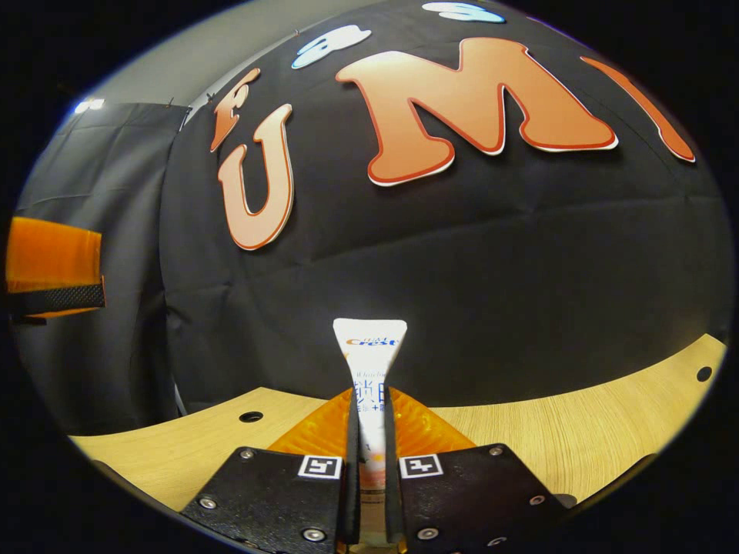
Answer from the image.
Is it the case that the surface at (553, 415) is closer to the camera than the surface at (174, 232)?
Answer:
Yes
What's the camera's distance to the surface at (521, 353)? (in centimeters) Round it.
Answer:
26 cm
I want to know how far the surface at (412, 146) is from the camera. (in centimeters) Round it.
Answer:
27 cm
